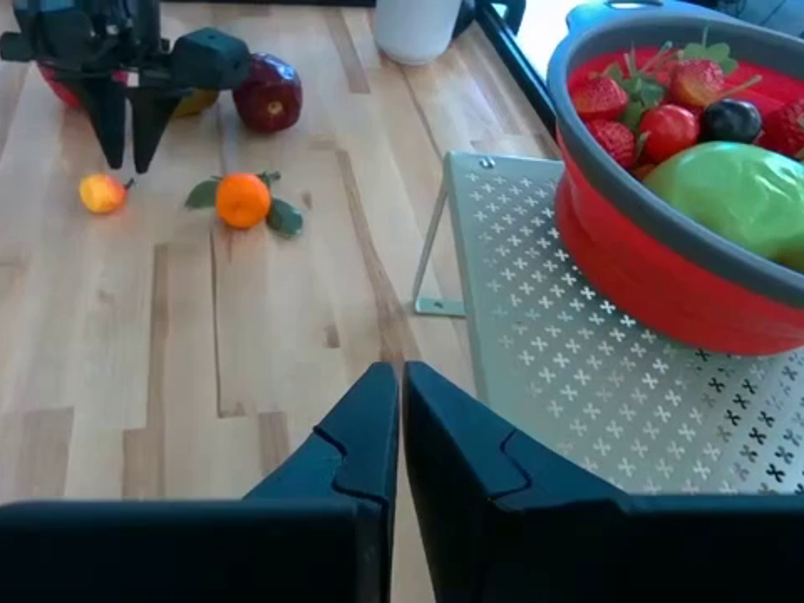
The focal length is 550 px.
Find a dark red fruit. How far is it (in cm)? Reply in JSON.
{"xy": [267, 97], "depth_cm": 49.0}
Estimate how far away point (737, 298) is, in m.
0.19
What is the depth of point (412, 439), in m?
0.09
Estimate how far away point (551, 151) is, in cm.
56.3
